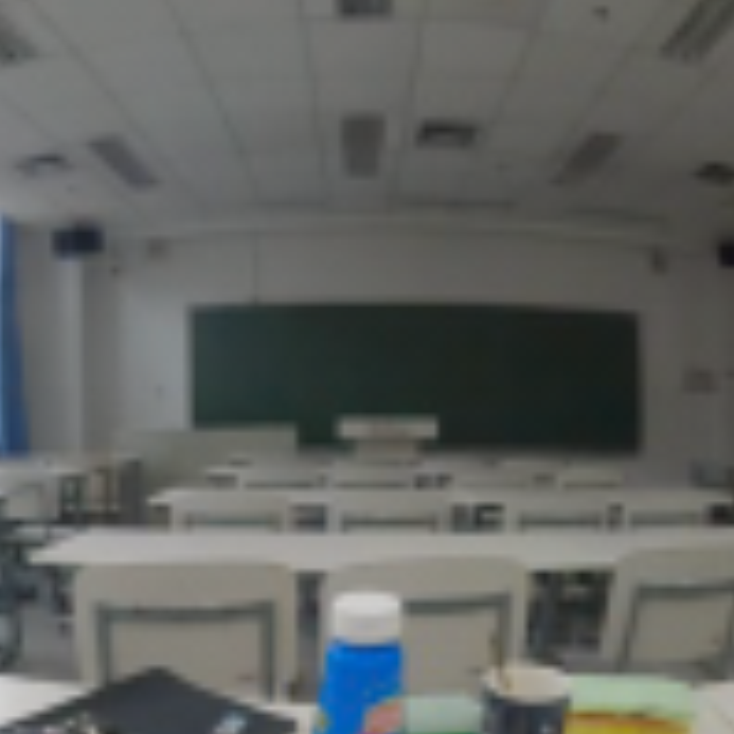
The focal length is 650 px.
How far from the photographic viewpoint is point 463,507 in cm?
235.8

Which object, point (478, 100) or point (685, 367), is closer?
point (478, 100)

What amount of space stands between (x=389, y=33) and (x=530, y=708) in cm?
338.9

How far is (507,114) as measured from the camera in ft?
13.62

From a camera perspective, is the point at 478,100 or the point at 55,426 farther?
the point at 55,426

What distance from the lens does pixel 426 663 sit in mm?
1254

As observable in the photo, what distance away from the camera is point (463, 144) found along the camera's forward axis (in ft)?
15.51

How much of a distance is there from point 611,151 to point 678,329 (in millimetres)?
2764

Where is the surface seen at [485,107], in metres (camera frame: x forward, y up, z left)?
(4.047, 1.745, -0.865)

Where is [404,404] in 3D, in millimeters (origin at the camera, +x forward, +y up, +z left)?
(6418, -348, -372)

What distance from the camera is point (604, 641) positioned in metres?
1.33

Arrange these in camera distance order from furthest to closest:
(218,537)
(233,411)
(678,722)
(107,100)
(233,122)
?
(233,411)
(233,122)
(107,100)
(218,537)
(678,722)

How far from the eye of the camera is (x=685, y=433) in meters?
6.56

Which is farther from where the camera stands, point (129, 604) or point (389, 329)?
point (389, 329)

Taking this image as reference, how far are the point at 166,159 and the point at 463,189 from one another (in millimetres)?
2577

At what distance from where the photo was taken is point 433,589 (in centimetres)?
121.4

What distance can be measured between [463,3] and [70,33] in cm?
192.3

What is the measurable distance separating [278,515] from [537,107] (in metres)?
3.26

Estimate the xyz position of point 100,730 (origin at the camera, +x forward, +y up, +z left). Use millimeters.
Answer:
(509, -343, 245)

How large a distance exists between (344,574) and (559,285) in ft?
19.34

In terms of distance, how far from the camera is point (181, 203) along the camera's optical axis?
5.71 meters

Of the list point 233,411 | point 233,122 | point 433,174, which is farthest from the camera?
point 233,411

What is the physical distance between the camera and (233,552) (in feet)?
4.91
